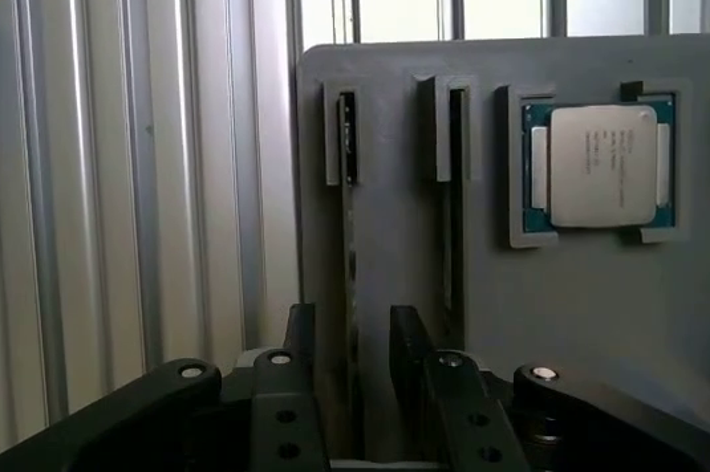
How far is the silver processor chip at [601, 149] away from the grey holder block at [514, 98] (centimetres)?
That's roughly 3.5 cm.

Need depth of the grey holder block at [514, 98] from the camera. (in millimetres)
Estimated at 183 mm.

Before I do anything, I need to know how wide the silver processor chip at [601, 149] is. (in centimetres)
It's about 3.7 cm across.

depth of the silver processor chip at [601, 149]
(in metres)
Maybe 0.180 m.

